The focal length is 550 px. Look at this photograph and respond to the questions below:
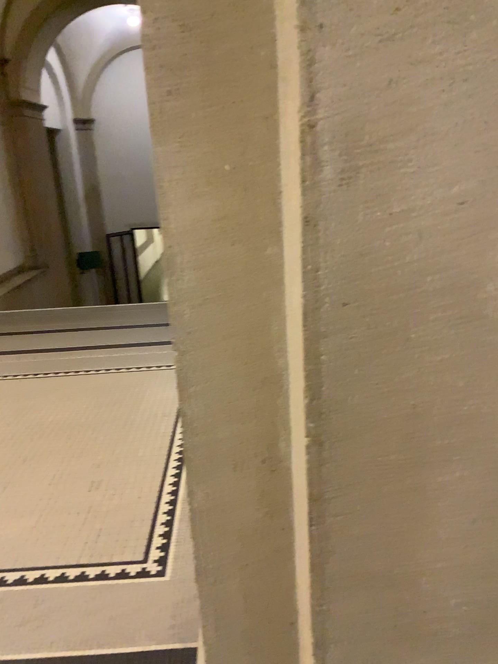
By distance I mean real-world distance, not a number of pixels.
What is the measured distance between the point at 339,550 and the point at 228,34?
73 cm

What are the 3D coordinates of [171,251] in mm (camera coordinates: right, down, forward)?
(-115, -110, 824)

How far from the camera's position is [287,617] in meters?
1.02

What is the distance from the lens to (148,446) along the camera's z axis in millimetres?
3156

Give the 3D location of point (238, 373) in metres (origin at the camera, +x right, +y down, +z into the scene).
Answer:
(-0.01, 0.08, 0.89)

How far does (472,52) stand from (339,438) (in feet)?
1.57

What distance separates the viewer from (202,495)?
95cm

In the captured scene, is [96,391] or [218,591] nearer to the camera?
[218,591]

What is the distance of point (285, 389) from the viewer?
88cm

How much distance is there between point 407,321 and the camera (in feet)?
2.23

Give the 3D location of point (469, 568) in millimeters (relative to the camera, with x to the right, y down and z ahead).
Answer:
(321, 352, 795)

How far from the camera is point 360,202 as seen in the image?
2.09ft

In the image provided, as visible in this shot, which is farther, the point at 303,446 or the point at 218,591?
the point at 218,591

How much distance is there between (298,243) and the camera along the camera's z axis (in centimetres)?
71

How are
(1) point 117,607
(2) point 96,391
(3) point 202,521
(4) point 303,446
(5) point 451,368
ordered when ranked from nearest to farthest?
(5) point 451,368 → (4) point 303,446 → (3) point 202,521 → (1) point 117,607 → (2) point 96,391

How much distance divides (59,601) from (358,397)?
72.6 inches

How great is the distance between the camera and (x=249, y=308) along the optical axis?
86 centimetres

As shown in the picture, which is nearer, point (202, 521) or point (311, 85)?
point (311, 85)

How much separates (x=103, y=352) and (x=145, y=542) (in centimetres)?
267

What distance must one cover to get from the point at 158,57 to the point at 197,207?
21 centimetres

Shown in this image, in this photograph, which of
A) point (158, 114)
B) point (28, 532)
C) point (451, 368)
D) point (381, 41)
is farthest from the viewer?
point (28, 532)

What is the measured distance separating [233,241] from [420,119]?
318 mm

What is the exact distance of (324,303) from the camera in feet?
2.21
